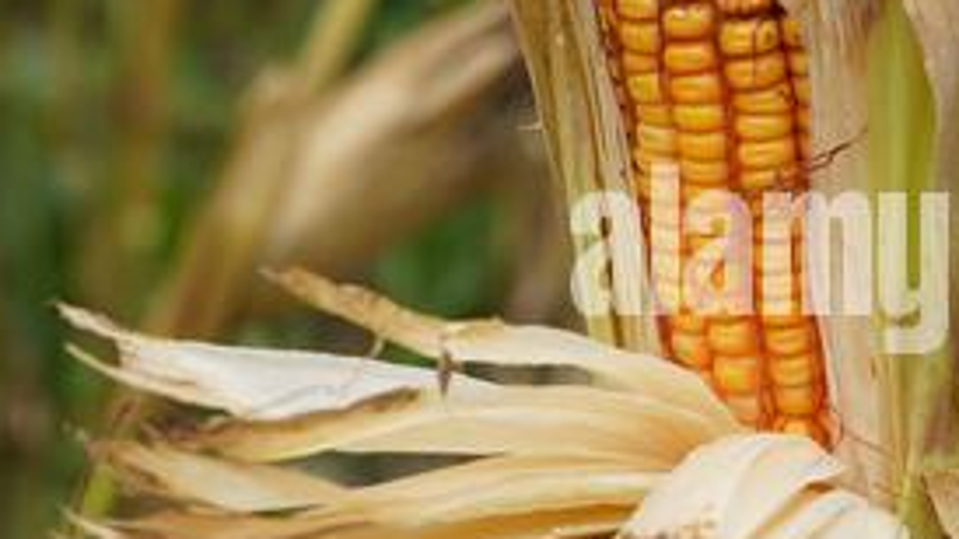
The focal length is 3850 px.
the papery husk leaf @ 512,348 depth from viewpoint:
75 centimeters
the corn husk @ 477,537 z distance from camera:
74 centimeters
